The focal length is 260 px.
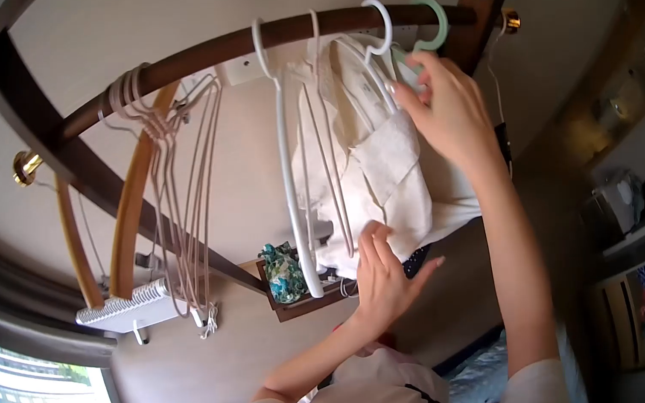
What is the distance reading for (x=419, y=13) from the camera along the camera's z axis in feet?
0.77

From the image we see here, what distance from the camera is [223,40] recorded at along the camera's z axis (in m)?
0.20

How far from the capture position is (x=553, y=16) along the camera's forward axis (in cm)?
125.1

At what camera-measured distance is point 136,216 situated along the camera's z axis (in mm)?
232

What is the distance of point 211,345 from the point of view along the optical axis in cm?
127.7

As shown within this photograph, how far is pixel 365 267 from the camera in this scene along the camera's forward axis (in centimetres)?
34.2

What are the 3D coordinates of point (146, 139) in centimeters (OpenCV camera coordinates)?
(-21.5, -7.1, 26.1)

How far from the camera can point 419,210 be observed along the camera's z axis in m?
0.32

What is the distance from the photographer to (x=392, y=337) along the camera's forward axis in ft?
4.24

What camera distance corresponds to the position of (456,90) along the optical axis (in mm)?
192
